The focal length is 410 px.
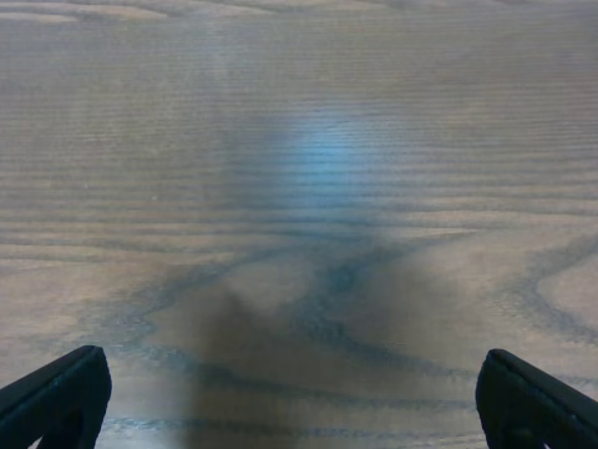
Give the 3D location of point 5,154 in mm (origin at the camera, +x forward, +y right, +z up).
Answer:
(227, -169, 41)

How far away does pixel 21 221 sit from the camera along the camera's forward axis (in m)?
0.211

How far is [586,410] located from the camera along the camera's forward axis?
0.066m

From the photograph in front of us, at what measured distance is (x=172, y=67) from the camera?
0.259 meters

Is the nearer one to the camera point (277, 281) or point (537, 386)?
point (537, 386)

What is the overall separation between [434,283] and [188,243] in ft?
0.424

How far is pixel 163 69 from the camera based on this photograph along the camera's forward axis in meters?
0.258

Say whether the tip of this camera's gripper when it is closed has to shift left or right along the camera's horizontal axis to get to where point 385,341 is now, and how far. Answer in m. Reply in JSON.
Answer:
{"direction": "right", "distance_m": 0.045}

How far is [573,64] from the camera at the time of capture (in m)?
0.281

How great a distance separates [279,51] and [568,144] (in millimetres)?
192

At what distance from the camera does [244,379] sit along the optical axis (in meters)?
0.186

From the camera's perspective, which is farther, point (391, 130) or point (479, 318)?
point (391, 130)

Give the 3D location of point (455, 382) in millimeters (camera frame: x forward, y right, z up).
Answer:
(191, 74, -74)

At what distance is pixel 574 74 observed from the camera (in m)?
0.277

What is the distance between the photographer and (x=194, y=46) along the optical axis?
268 millimetres

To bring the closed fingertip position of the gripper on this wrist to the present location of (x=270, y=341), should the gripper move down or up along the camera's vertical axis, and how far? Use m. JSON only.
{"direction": "down", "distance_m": 0.022}

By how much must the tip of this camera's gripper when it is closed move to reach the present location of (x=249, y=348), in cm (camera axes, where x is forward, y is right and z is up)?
(9.7, -2.0, -2.5)

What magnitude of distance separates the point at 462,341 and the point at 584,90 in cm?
19.7

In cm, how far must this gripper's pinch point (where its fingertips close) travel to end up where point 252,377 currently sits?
10.1

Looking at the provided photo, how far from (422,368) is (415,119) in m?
0.148

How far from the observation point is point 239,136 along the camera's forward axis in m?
0.240

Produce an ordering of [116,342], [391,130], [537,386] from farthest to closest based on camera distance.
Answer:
[391,130], [116,342], [537,386]

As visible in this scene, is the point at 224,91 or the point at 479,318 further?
the point at 224,91

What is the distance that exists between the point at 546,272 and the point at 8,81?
1.103 feet

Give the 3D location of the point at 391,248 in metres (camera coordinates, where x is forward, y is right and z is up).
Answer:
(0.217, 0.049, -0.013)

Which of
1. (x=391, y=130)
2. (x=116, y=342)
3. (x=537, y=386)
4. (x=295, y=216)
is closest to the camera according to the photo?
(x=537, y=386)

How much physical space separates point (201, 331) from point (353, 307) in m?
0.075
